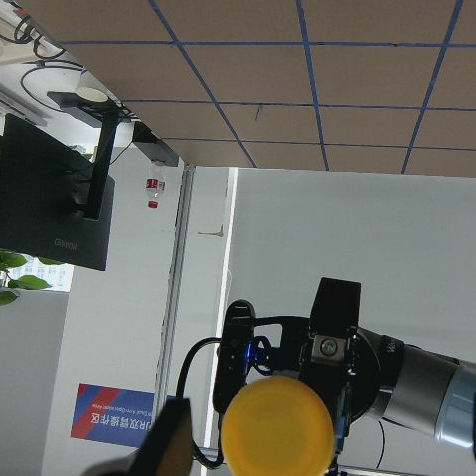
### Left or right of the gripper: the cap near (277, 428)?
Left

